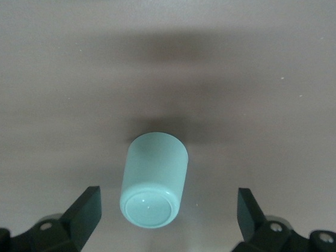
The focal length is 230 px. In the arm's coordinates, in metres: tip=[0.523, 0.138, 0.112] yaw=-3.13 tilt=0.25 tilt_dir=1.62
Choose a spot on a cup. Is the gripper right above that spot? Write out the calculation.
Cup: pixel (154, 183)
Going straight down, the gripper lands at: (175, 124)
Gap right in the picture: about -0.018 m
Gap up in the picture: about -0.025 m
Picture right, in the arm's axes = (cos(yaw), sin(yaw)) = (cos(-3.13), sin(-3.13)) = (-1.000, -0.012)
Picture up, in the arm's axes = (-sin(yaw), cos(yaw)) = (0.012, -1.000)
Move = gap right * picture right + gap up * picture up = -0.018 * (-1.000, -0.012) + (-0.025) * (0.012, -1.000) = (0.018, 0.025) m
New position = tip + move = (0.523, 0.138) + (0.018, 0.025) = (0.541, 0.163) m
Length of the move = sqrt(0.018^2 + 0.025^2) = 0.031 m
Lined up (within 0.02 m)? 0.031 >= 0.02, so no
